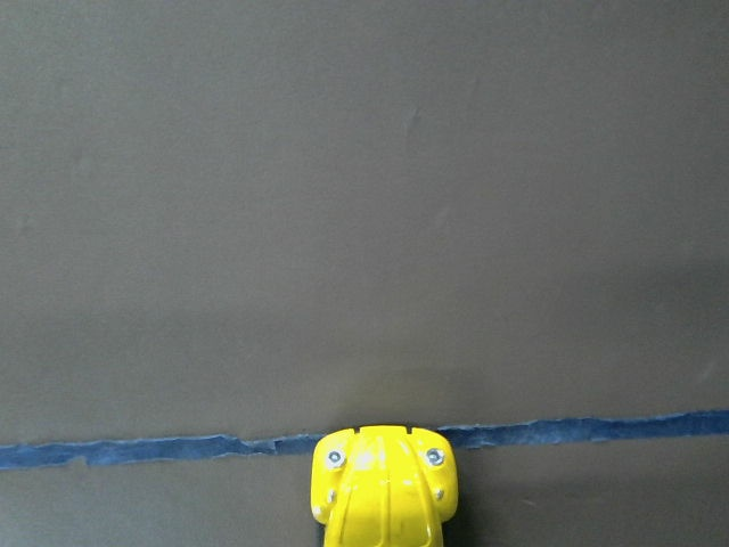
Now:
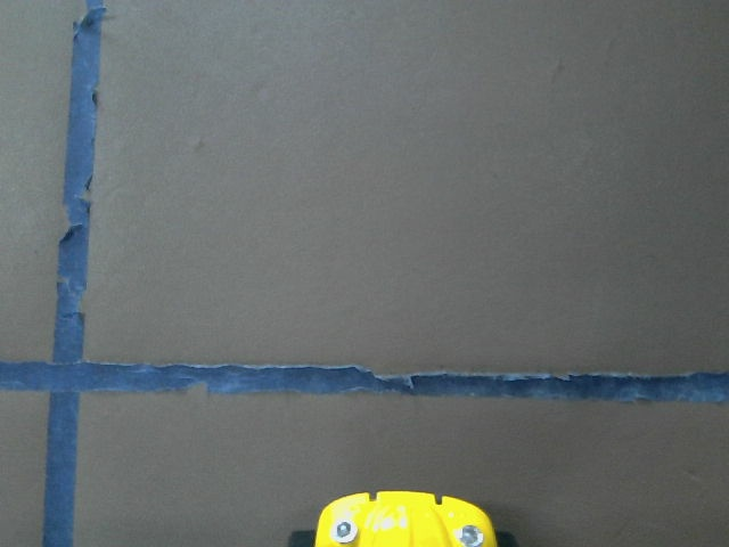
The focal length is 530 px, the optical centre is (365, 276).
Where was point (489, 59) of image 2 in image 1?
[334, 111]
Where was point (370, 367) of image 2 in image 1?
[236, 435]
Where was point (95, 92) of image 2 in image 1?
out of view
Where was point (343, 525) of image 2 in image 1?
moved
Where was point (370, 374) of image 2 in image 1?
[237, 441]
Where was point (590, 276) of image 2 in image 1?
[443, 341]
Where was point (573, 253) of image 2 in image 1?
[426, 320]
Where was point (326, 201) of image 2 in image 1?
[171, 281]
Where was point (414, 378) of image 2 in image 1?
[278, 443]
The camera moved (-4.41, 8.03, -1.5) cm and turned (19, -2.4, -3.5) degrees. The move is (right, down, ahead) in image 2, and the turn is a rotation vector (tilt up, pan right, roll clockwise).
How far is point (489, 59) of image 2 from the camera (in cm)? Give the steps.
Same point in image 1: (334, 111)
Lens distortion: small
Corrected for the turn = (334, 111) rotated by (-19, 2.4, 3.5) degrees = (362, 291)
Disparity in y = 291 − 59 = 232 px
Pixels from centre = 291 − 276 = 15 px
Depth = (focal length × move down − pixels from centre × move ahead) / disparity = (530 × 8.03 − 15 × (-1.5)) / 232 = (4255.9 − (-22.5)) / 232 = 4278.4 / 232 = 18.4 cm
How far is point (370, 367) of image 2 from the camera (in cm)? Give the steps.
Same point in image 1: (236, 435)
Lens distortion: small
Corrected for the turn = (236, 435) rotated by (-19, 2.4, 3.5) degrees = (222, 644)
Disparity in y = 644 − 367 = 277 px
Pixels from centre = 644 − 276 = 368 px
Depth = (focal length × move down − pixels from centre × move ahead) / disparity = (530 × 8.03 − 368 × (-1.5)) / 277 = (4255.9 − (-552)) / 277 = 4807.9 / 277 = 17.4 cm
